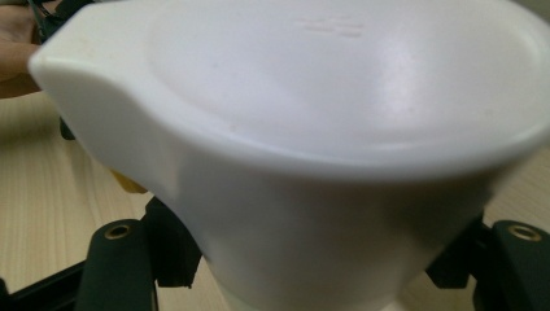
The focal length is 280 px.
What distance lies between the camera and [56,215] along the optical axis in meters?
0.189

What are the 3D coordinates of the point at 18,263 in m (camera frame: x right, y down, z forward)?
(-0.151, 0.064, 0.166)

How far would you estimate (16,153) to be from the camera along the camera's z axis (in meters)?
0.226

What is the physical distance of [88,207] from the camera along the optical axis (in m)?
0.193

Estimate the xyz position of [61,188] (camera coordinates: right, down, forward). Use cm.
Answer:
(-15.5, 2.4, 20.4)

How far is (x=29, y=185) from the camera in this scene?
0.206 meters

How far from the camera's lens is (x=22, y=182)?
208mm

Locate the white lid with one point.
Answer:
[324,97]

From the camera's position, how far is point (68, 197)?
0.199 m

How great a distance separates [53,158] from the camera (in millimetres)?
224

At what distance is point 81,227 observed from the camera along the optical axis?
0.599 feet
